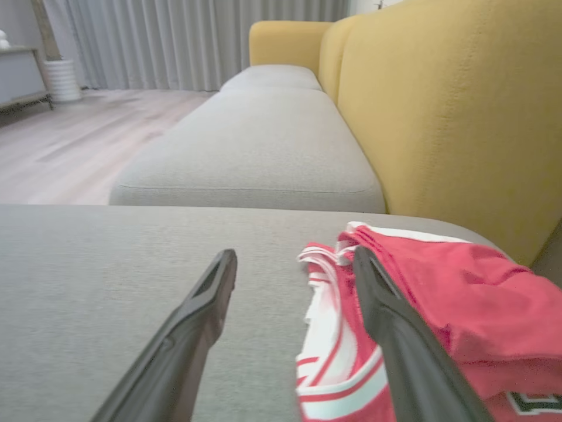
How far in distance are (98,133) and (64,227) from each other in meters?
1.961

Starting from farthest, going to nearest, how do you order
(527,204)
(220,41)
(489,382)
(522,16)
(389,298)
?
(220,41) → (527,204) → (522,16) → (489,382) → (389,298)

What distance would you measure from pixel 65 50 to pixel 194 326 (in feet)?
13.328

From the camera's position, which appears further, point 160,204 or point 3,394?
point 160,204

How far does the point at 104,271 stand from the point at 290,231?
0.648 feet

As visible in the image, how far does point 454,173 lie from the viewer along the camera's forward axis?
1.540 feet

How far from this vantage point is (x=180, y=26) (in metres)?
3.161

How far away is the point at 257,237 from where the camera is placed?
0.333 meters

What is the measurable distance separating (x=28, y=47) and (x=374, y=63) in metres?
2.829

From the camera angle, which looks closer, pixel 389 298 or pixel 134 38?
pixel 389 298

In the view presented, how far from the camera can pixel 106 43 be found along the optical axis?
128.94 inches

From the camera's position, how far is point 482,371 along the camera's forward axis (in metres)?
0.146

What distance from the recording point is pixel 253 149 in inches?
24.95

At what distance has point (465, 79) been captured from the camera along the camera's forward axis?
0.411 meters

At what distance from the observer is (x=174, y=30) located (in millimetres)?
3175

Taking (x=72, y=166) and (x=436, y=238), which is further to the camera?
(x=72, y=166)

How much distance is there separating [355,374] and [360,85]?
95.7 centimetres

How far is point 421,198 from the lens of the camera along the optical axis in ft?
1.684

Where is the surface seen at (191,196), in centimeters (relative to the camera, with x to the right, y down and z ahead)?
(-16.6, -2.7, 54.4)

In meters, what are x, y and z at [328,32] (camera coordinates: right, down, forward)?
(0.326, -1.226, 2.060)

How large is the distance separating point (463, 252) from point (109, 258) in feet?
1.084

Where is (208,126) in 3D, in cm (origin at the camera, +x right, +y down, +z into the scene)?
(-19.2, -22.2, 79.4)

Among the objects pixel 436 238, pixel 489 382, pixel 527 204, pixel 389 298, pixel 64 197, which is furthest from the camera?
pixel 64 197
